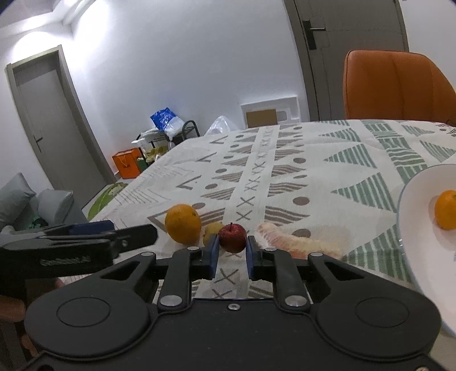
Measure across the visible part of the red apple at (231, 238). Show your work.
Actual size ~ 1.8 cm
Edges: (230, 252), (234, 223)
Apparent size = sqrt((234 - 230)**2 + (252 - 223)**2) = 29 px
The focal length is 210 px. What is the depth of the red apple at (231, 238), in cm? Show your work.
Depth = focal length * actual size / apparent size = 210 * 1.8 / 29 = 13.0 cm
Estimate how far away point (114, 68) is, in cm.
169.9
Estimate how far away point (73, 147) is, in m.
1.961
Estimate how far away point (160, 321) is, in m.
0.047
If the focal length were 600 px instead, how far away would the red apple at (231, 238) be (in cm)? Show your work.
Depth = focal length * actual size / apparent size = 600 * 1.8 / 29 = 37.2 cm
